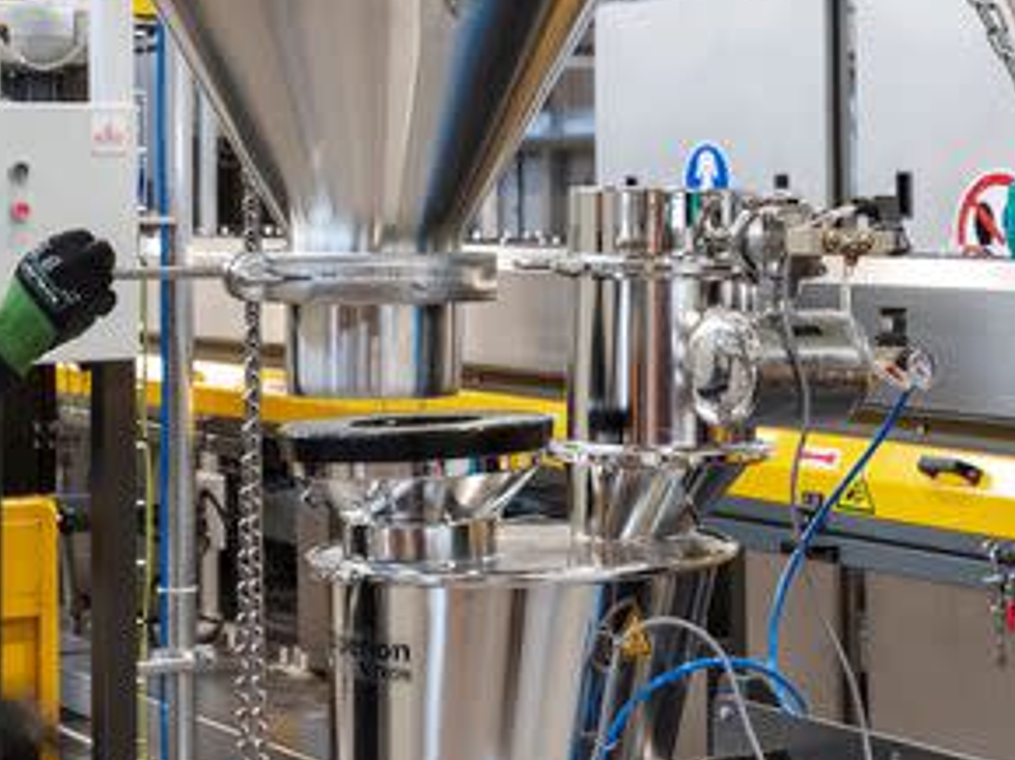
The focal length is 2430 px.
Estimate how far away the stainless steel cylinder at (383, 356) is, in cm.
194.7
